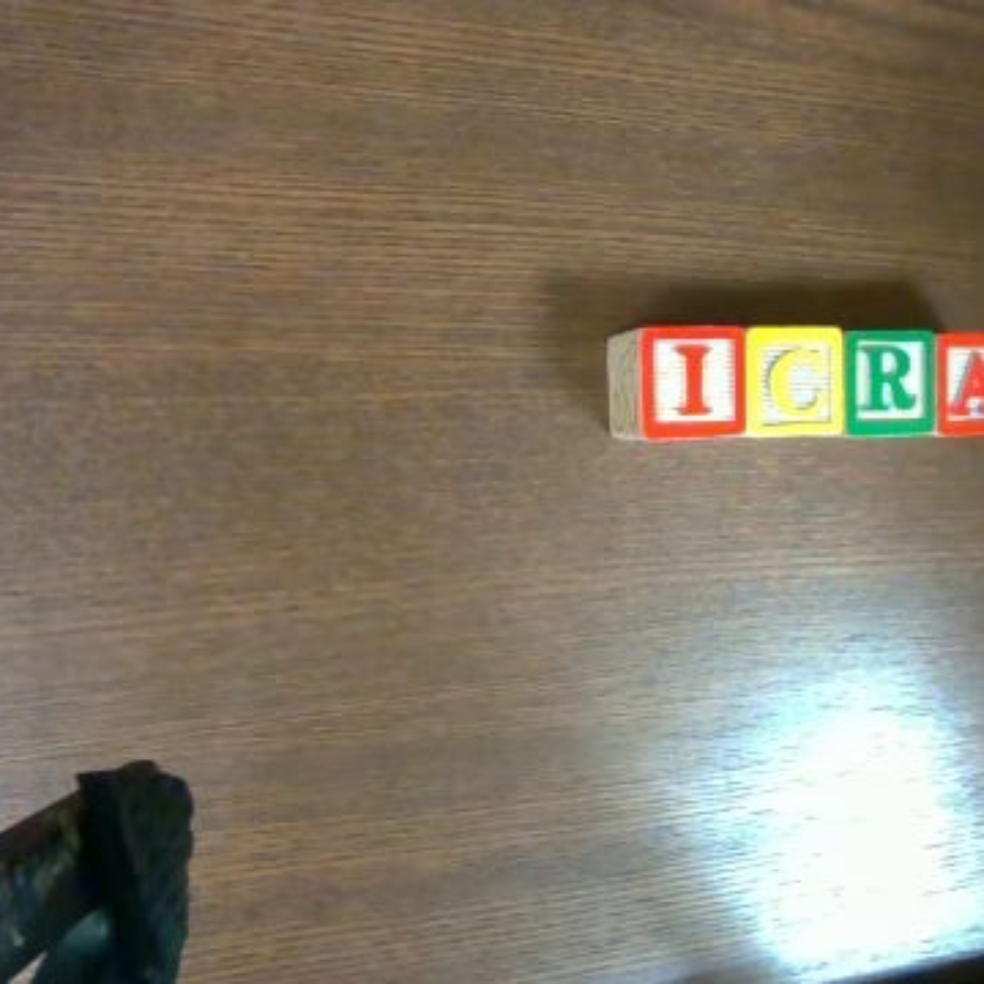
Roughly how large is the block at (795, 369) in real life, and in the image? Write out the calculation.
Actual size ≈ 3.0 cm
Opposite edges: (795, 326), (795, 435)
Size in the image = 435 - 326 = 109 px
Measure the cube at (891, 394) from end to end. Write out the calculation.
Actual size ≈ 3.0 cm
Opposite edges: (891, 332), (891, 435)
Size in the image = 435 - 332 = 103 px
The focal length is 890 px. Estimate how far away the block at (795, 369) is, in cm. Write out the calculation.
Depth = focal length · actual size / size in the image = 890 · 3.0 / 109 = 24.5 cm
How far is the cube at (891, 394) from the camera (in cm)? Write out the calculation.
Depth = focal length · actual size / size in the image = 890 · 3.0 / 103 = 25.9 cm
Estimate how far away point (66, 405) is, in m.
0.22
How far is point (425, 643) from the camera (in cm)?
25.1
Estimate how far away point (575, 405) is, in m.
0.26
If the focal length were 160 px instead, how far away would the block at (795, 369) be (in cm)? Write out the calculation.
Depth = focal length · actual size / size in the image = 160 · 3.0 / 109 = 4.4 cm
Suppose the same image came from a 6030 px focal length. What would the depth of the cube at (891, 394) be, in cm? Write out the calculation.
Depth = focal length · actual size / size in the image = 6030 · 3.0 / 103 = 175.6 cm
